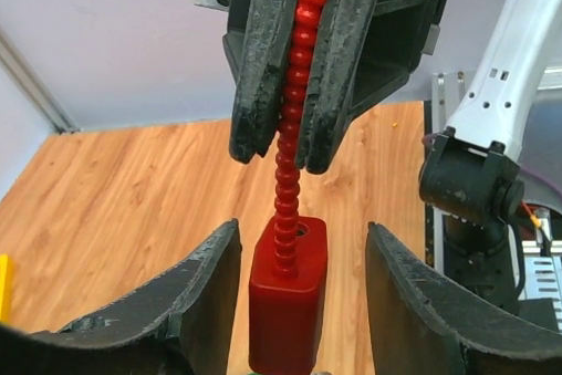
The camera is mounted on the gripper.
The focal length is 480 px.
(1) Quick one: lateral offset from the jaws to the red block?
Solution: left: 4 mm
